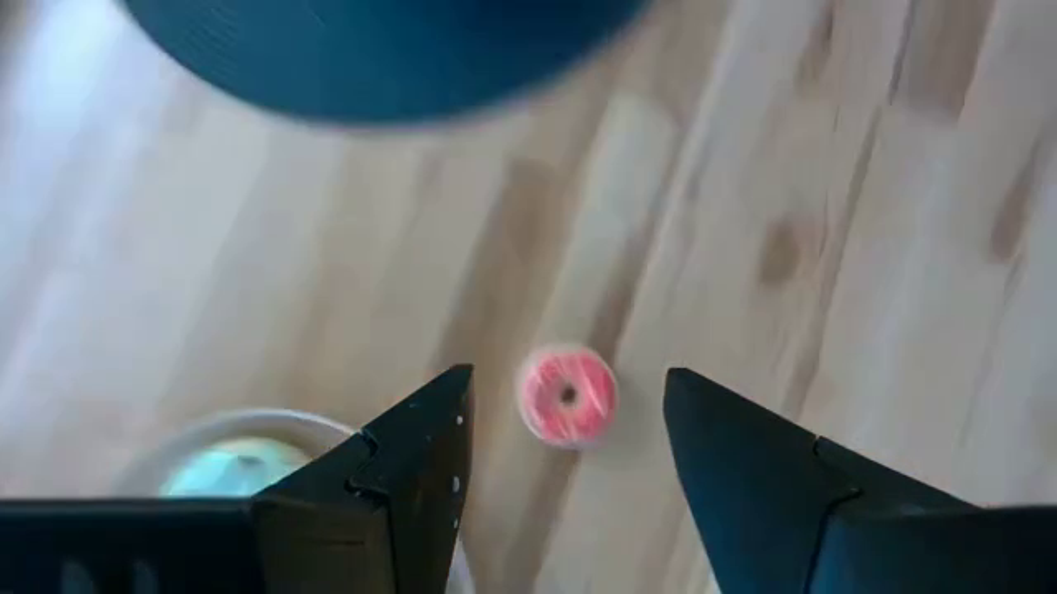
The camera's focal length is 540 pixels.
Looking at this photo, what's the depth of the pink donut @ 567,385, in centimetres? 26.7
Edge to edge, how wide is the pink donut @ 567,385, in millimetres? 48
